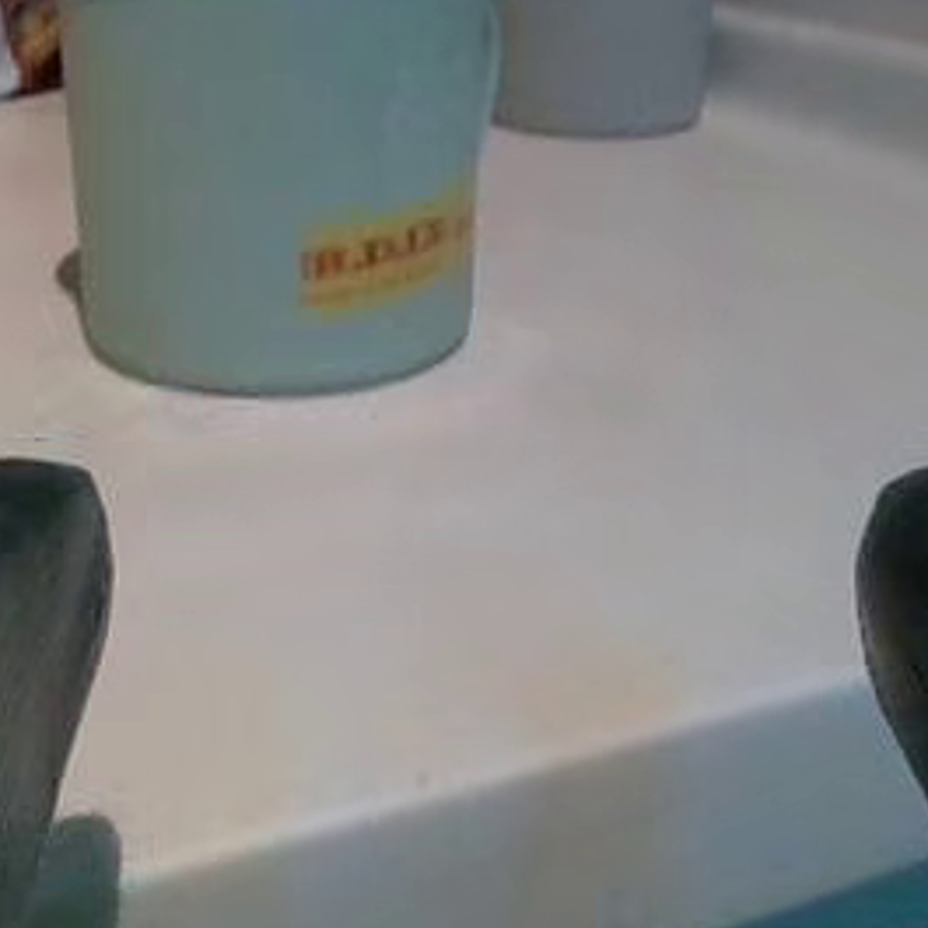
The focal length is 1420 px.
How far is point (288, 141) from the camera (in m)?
0.25
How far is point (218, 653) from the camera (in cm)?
18.4
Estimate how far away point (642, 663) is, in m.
0.18
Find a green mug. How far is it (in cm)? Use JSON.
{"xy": [281, 78], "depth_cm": 24.3}
